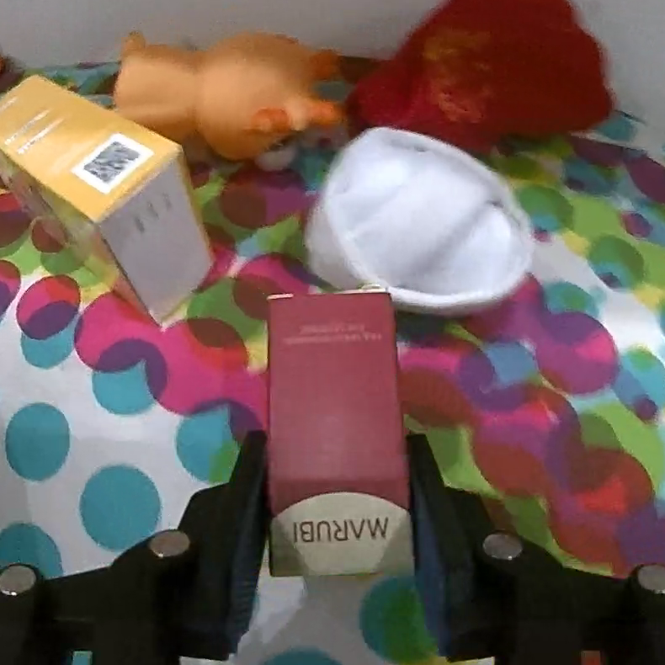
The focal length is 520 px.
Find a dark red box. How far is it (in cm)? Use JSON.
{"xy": [336, 401], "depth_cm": 10.4}
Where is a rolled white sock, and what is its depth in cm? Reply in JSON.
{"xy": [420, 225], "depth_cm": 12.4}
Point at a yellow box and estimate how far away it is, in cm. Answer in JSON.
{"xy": [92, 183], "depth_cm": 11.5}
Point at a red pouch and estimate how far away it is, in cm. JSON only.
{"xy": [487, 73], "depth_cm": 15.0}
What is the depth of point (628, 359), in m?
0.14
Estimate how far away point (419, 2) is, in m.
0.19
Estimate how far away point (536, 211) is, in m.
0.17
